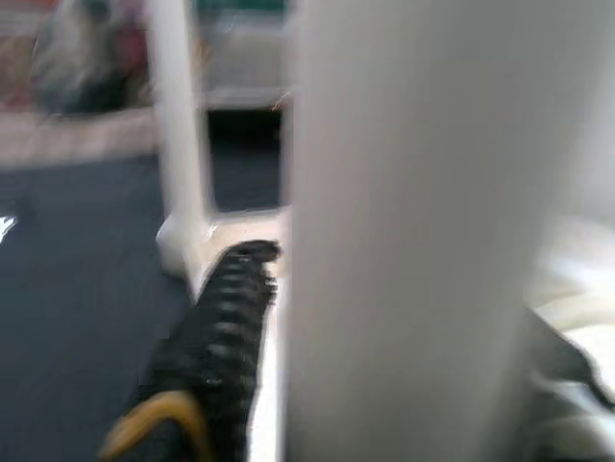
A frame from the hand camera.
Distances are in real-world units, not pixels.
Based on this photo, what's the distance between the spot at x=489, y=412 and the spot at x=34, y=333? about 32.5 centimeters
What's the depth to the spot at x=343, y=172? about 6.4 centimeters
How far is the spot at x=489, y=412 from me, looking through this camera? about 7.1 centimeters
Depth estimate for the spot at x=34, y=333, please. about 28.5 centimeters
